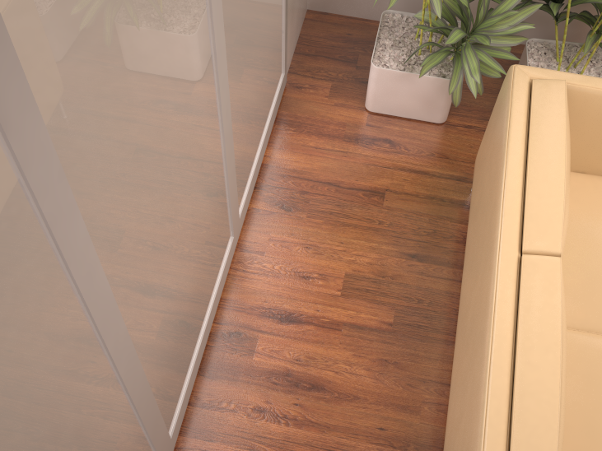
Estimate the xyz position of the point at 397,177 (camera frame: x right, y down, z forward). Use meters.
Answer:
(0.47, -0.23, 3.53)

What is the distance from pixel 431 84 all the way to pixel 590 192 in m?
0.95

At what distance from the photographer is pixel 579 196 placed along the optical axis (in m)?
2.98

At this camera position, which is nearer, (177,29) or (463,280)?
(177,29)

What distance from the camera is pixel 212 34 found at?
2.25 m

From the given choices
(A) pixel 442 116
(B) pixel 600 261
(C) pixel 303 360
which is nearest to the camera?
(B) pixel 600 261

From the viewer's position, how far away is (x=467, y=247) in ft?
9.92

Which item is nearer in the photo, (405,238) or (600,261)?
(600,261)

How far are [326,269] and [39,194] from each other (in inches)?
80.5

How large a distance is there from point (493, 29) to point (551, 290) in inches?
55.7

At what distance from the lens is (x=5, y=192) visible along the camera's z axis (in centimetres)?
117

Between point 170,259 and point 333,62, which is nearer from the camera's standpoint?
point 170,259

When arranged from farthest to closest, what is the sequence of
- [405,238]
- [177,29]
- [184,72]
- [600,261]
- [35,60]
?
1. [405,238]
2. [600,261]
3. [184,72]
4. [177,29]
5. [35,60]

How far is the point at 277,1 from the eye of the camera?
3210 millimetres

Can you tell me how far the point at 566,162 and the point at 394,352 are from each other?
1.03 m

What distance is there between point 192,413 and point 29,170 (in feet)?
5.94

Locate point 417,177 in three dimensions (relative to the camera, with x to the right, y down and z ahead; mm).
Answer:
(562, -232, 3536)

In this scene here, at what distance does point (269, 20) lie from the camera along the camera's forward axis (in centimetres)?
312

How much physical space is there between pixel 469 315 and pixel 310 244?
3.06ft

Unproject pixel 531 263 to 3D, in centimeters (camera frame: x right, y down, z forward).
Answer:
(73, 12, 230)

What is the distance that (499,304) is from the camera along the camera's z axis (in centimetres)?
224

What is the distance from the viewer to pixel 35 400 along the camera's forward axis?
4.67 ft

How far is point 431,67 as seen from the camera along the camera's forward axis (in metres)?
3.37
